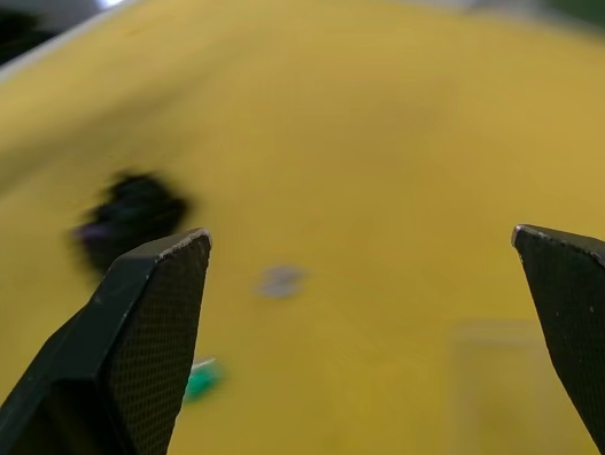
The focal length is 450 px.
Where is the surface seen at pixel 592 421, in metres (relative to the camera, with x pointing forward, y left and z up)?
(0.074, -0.048, -0.032)

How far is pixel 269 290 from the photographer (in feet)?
0.83

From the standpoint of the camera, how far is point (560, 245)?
8.2 cm

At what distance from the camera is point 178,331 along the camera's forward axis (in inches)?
3.18

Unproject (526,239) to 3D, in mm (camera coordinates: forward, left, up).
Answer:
(97, -49, -3)

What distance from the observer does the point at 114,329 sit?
6.3cm

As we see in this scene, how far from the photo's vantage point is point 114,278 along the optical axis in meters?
0.07

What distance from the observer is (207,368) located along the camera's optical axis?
22.7 cm

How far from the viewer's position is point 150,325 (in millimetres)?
70

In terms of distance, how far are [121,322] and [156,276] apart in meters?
0.01

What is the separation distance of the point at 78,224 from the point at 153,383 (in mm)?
279

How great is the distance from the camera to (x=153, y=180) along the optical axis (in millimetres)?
297

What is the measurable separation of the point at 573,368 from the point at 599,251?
2.2 cm

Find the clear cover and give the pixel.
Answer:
[506, 392]
